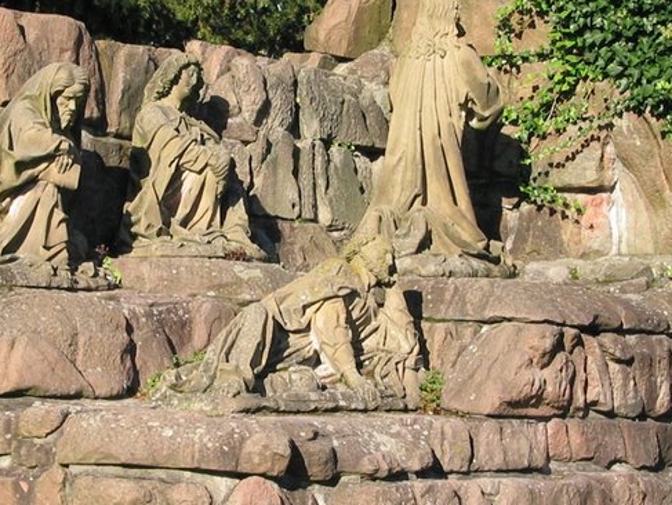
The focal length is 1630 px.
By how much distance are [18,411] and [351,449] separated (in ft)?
5.22

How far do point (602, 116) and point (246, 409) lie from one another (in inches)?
210

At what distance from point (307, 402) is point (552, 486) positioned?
4.85 ft

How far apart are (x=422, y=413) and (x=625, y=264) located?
11.0 feet

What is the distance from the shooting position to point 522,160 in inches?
497

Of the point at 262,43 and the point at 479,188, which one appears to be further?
the point at 262,43

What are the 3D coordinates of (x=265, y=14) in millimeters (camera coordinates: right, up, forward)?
(-758, 2567, 17484)

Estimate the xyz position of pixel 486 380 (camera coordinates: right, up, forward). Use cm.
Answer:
(82, -70, 900)

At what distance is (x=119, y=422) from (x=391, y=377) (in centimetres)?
211

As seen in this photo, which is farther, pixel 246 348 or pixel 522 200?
pixel 522 200

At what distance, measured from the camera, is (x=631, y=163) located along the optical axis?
12.2 metres

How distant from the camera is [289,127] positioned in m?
11.7

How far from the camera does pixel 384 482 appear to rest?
26.0 ft

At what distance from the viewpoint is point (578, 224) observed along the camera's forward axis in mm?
12403

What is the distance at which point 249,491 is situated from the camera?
7.31 meters

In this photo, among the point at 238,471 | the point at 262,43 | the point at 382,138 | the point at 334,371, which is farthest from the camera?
the point at 262,43

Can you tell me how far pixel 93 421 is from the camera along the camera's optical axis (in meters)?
7.33

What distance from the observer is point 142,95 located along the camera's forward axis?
1084cm

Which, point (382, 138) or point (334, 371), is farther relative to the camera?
point (382, 138)

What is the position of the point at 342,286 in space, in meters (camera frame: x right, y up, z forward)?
(0.04, -0.18, 8.89)

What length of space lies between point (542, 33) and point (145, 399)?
5.85 meters

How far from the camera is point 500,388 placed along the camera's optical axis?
896 centimetres

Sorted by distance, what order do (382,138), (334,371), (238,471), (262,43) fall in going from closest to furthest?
(238,471)
(334,371)
(382,138)
(262,43)
